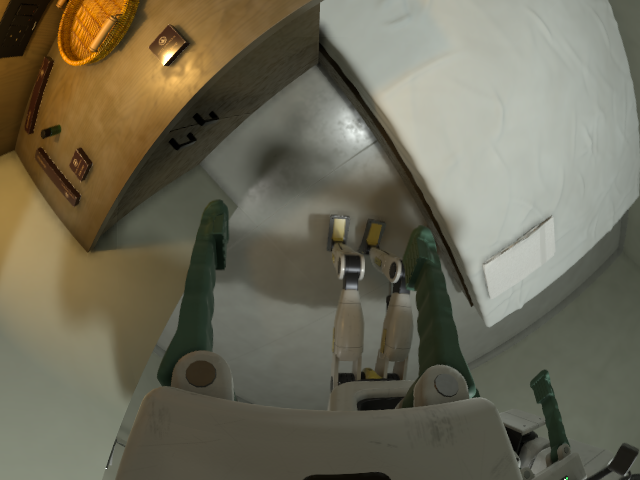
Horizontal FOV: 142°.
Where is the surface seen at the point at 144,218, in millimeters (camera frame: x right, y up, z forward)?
(-596, 73, 737)

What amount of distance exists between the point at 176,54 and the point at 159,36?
0.163 ft

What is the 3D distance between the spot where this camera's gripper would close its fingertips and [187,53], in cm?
38.5

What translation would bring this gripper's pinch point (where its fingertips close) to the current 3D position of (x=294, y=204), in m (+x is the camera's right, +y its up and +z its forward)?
(-0.134, 0.182, 1.173)

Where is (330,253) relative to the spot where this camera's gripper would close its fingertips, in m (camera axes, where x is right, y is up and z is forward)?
(0.061, -0.084, 1.328)

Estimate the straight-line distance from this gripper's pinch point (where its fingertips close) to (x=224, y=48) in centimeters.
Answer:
35.1

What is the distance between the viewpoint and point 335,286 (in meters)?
1.63

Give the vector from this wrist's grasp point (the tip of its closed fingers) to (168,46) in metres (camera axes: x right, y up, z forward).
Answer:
(-0.240, 0.300, 0.101)

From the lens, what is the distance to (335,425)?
47 millimetres

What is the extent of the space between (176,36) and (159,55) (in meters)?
0.04

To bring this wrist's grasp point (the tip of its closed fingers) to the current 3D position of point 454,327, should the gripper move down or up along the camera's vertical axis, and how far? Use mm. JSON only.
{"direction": "down", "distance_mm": 43}

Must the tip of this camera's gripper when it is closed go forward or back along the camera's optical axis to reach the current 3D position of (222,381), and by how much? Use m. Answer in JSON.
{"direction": "back", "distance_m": 0.115}

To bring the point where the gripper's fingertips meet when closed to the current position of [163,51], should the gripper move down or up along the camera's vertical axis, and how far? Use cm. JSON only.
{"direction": "up", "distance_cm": 29.5}

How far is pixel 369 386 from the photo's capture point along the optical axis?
685mm

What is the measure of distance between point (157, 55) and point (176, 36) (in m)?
0.04

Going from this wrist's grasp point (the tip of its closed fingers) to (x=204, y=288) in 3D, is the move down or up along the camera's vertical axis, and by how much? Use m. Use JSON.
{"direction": "down", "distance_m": 0.025}

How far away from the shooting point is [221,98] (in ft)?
1.67

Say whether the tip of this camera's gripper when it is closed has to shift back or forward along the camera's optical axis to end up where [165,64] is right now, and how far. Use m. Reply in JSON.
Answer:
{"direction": "forward", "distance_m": 0.118}

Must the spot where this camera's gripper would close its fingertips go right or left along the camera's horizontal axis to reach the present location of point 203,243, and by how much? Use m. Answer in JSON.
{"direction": "left", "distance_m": 0.061}

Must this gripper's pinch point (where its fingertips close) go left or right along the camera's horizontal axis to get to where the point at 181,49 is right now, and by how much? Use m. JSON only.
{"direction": "left", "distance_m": 0.220}
